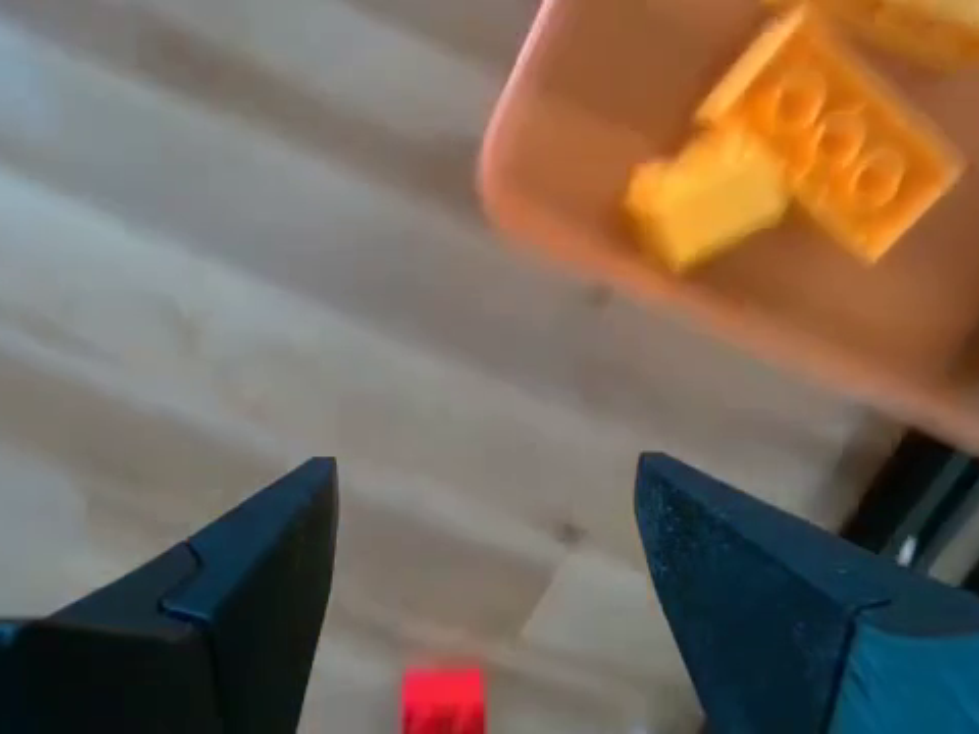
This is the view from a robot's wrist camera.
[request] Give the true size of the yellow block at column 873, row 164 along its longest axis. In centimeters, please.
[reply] 6.8 cm
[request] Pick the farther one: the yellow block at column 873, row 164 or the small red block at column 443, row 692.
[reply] the small red block
